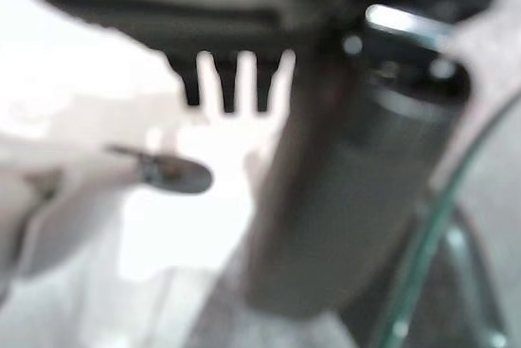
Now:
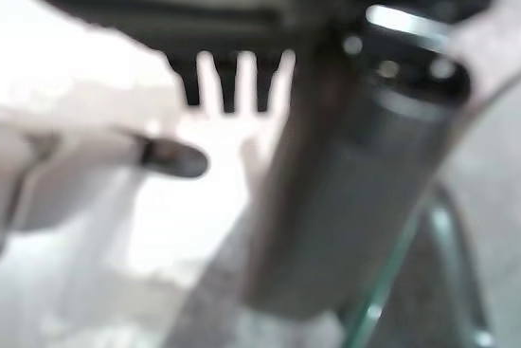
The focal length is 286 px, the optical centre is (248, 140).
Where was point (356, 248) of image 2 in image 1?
on the gripper
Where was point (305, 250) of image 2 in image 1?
on the gripper
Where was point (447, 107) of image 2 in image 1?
on the gripper
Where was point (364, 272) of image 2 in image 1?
on the gripper
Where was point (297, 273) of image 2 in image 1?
on the gripper
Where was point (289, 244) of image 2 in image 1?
on the gripper
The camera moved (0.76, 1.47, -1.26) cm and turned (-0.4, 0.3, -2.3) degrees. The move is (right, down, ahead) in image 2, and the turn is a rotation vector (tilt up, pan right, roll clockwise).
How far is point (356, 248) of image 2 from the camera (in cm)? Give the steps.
In image 1: it moves with the camera, so can't triangulate
Depth: about 6.6 cm
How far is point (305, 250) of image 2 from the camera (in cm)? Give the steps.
In image 1: it moves with the camera, so can't triangulate
Depth: about 7.0 cm
